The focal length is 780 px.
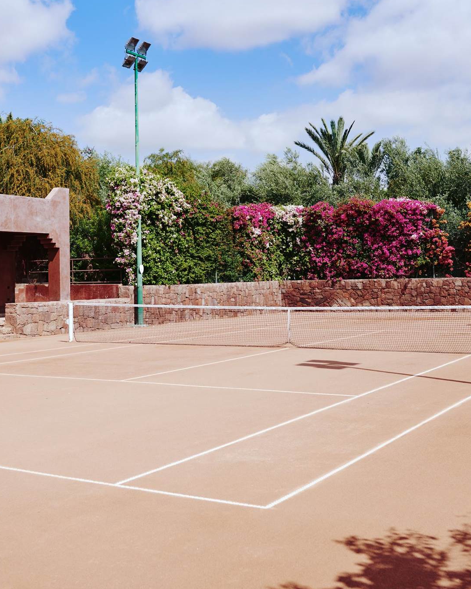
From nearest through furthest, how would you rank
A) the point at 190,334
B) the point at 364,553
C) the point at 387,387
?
1. the point at 364,553
2. the point at 387,387
3. the point at 190,334

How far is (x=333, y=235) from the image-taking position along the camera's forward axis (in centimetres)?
3029

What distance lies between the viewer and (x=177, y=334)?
21061 millimetres

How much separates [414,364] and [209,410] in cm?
542

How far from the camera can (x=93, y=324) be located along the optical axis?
73.2 ft

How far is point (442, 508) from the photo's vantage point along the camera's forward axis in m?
5.47

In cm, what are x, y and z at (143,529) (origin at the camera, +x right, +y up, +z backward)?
(-59, -151, -506)

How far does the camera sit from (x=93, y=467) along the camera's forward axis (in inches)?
261

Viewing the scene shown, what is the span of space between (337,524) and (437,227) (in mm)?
25976

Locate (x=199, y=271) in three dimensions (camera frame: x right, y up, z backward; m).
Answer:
(-1.23, 0.80, -26.65)

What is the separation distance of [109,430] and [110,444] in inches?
27.1

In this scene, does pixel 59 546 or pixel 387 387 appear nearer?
pixel 59 546

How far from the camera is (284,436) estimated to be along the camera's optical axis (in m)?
7.81

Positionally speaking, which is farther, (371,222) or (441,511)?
(371,222)

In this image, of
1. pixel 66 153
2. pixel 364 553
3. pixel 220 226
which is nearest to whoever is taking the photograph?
pixel 364 553

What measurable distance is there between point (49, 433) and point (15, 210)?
14727 millimetres

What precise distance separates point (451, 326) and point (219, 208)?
9.39 meters

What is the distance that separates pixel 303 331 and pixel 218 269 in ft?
26.4

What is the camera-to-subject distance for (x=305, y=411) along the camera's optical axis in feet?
30.0

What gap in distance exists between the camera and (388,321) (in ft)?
81.3

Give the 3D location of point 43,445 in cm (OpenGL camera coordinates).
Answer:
(-183, -144, -743)

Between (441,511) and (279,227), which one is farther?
(279,227)

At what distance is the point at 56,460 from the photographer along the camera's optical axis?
6868 millimetres
